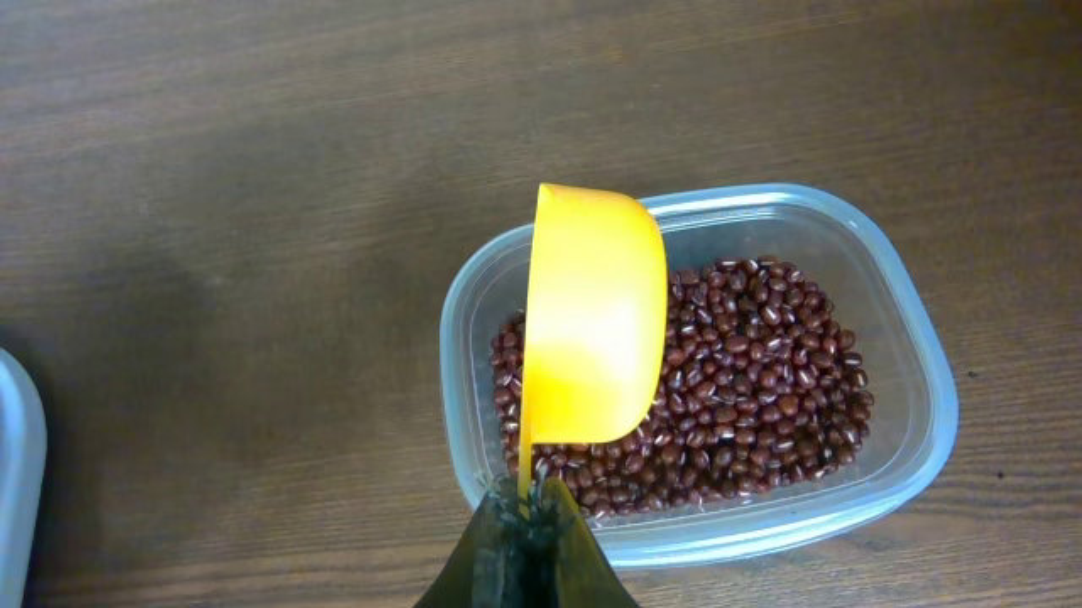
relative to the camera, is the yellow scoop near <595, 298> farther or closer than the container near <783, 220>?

closer

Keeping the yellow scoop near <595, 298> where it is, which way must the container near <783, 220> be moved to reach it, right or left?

left

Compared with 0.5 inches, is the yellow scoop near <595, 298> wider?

yes

